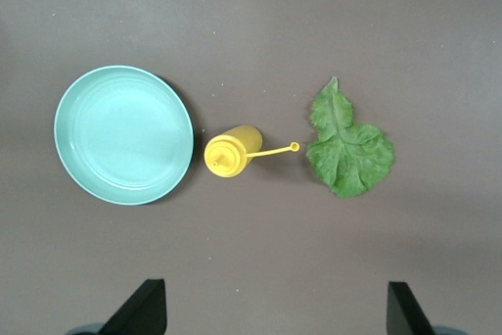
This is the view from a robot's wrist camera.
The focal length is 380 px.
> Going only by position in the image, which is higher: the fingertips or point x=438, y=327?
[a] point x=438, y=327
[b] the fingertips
b
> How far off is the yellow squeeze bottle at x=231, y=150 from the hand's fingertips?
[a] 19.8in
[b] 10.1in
b
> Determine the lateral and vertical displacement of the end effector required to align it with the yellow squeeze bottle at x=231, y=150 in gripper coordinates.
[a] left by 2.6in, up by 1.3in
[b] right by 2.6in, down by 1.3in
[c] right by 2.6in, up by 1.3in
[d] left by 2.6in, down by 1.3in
a
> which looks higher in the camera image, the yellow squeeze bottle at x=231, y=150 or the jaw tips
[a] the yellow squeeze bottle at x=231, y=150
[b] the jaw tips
a
